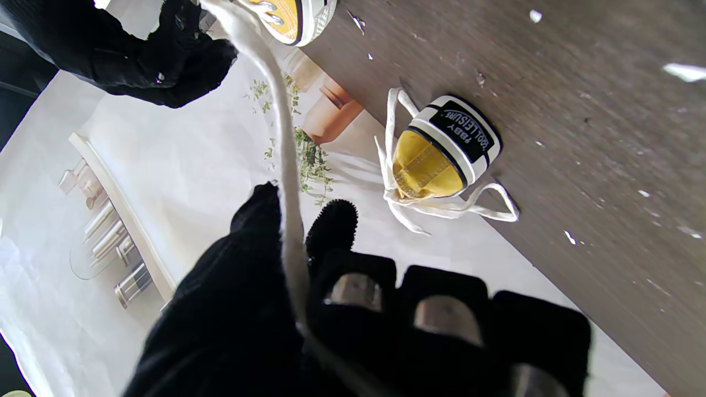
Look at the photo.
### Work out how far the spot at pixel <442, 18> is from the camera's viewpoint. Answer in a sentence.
From where the picture was taken, the spot at pixel <442, 18> is about 144mm away.

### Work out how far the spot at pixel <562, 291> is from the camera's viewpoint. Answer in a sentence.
From where the picture was taken, the spot at pixel <562, 291> is about 419mm away.

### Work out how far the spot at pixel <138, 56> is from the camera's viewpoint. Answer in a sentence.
From where the picture was taken, the spot at pixel <138, 56> is about 165mm away.

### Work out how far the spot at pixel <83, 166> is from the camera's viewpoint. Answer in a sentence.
From where the picture was taken, the spot at pixel <83, 166> is about 704mm away.

